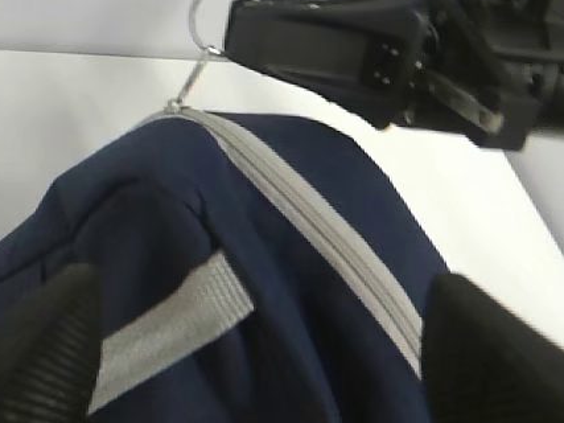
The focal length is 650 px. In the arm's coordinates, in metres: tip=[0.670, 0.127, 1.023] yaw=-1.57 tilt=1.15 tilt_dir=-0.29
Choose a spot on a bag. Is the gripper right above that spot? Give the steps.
Bag: at (165, 205)
Spot straight below the gripper: below the image
Error right in the image ≈ -0.003 m
Error up in the image ≈ 0.060 m
Image right, in the arm's axes = (cos(yaw), sin(yaw)) = (cos(-1.57), sin(-1.57)) = (0.001, -1.000)
Image up, in the arm's axes = (-sin(yaw), cos(yaw)) = (1.000, 0.001)
Move = error right × image right + error up × image up = -0.003 × (0.001, -1.000) + 0.060 × (1.000, 0.001) = (0.060, 0.003) m
New position = tip + move = (0.670, 0.127) + (0.060, 0.003) = (0.730, 0.130) m
Distance to move = √(0.060² + 0.003²) = 0.060 m
Lined up (within 0.02 m)? 0.060 ≥ 0.02, so no
